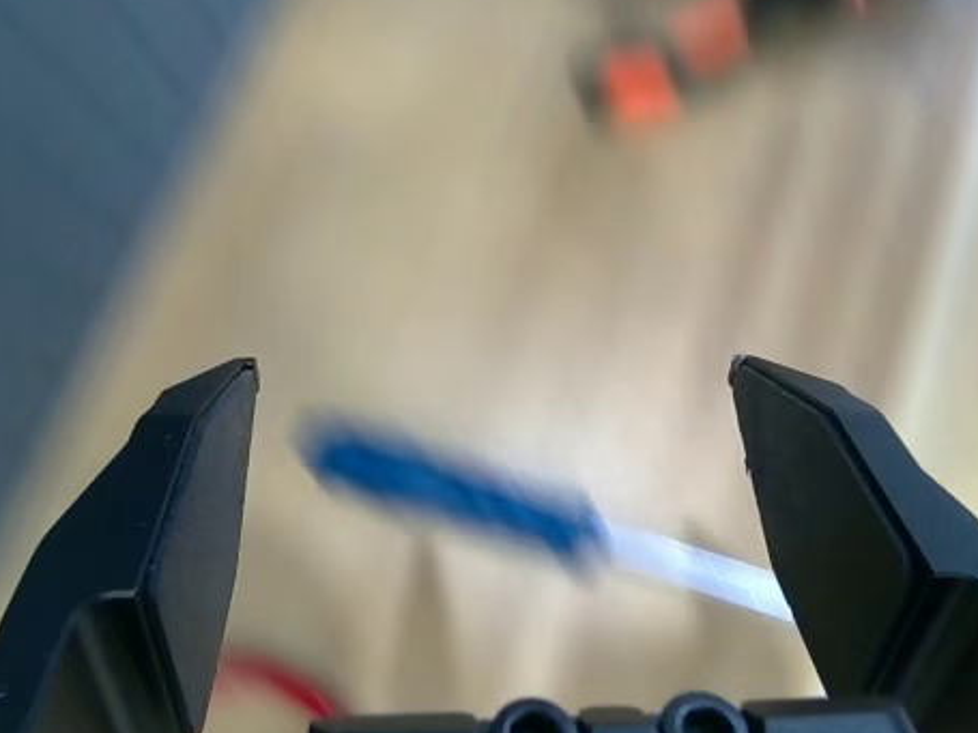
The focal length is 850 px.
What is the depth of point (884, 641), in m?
0.088
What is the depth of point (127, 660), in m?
0.082
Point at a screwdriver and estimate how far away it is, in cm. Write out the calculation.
Pixel: (454, 484)
Endpoints: (540, 549), (561, 488)
Size in pixels = sqrt((561 - 540)^2 + (549 - 488)^2) = 65 px
Real size: about 1.9 cm
Distance = focal length * real size / size in pixels = 850 * 1.9 / 65 = 24.8 cm
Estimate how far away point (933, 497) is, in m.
0.090
